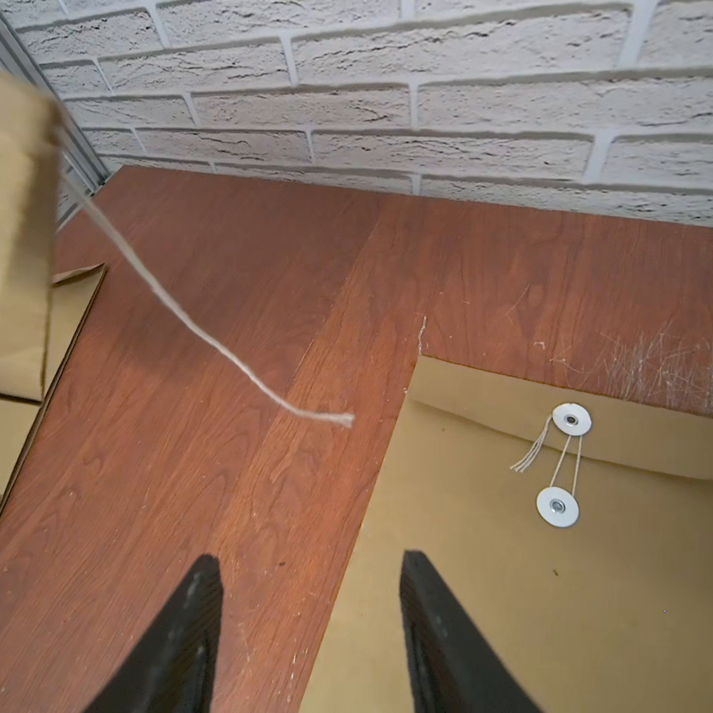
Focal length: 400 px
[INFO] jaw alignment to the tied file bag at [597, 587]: right: 0.17 m and down: 0.13 m
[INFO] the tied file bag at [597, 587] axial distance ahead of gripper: 0.09 m
